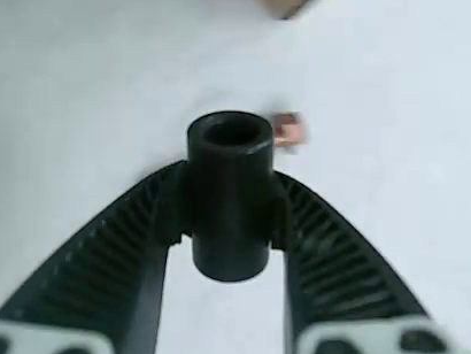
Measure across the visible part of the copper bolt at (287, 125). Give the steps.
True size ≈ 1.6 cm
Edge pixels: (285, 112), (292, 148)
Apparent size = √((292 − 285)² + (148 − 112)²) = 37 px
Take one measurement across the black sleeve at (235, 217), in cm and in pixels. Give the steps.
True size ≈ 4.4 cm
Edge pixels: (216, 111), (247, 279)
Apparent size = √((247 − 216)² + (279 − 111)²) = 171 px
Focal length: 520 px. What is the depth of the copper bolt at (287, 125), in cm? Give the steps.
Depth = focal length × true size ÷ apparent size = 520 × 1.6 ÷ 37 = 22.5 cm
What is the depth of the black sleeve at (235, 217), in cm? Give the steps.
Depth = focal length × true size ÷ apparent size = 520 × 4.4 ÷ 171 = 13.4 cm
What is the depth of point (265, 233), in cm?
13.0
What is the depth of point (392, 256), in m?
0.235
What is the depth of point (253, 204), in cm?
12.4
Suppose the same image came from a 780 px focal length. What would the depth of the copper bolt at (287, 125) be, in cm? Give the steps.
Depth = focal length × true size ÷ apparent size = 780 × 1.6 ÷ 37 = 33.7 cm
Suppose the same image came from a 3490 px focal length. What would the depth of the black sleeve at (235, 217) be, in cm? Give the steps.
Depth = focal length × true size ÷ apparent size = 3490 × 4.4 ÷ 171 = 89.8 cm
